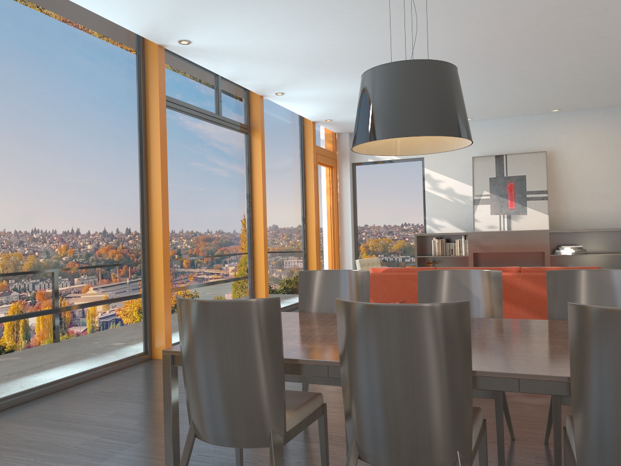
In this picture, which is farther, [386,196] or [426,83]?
[386,196]

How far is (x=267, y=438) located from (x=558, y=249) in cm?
816

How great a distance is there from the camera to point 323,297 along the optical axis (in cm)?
349

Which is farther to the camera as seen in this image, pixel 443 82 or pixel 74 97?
pixel 74 97

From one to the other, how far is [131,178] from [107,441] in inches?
108

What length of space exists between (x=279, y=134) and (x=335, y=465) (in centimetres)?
632

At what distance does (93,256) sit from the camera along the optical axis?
4.77 metres

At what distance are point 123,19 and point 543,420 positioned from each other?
4565 mm

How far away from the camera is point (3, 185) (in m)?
3.96

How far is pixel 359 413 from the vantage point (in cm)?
189

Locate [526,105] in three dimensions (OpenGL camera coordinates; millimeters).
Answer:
(3433, 1943, -8539)

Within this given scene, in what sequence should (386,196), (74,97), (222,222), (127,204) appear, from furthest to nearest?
1. (386,196)
2. (222,222)
3. (127,204)
4. (74,97)

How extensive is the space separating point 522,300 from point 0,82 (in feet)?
15.2

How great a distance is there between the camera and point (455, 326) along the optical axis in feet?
5.77

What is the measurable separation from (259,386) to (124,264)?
3478 mm

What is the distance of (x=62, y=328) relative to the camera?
174 inches

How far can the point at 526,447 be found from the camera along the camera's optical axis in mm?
2947

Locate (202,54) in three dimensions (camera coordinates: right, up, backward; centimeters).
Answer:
(-114, 185, -571)

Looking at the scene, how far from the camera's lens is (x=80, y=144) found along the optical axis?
4.66 meters

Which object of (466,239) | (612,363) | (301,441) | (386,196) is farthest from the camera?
(386,196)

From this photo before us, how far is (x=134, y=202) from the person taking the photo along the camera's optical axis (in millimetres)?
5286

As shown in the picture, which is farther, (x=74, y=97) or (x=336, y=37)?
(x=336, y=37)

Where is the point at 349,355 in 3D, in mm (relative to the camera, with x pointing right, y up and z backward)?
(137, -448, -1889)
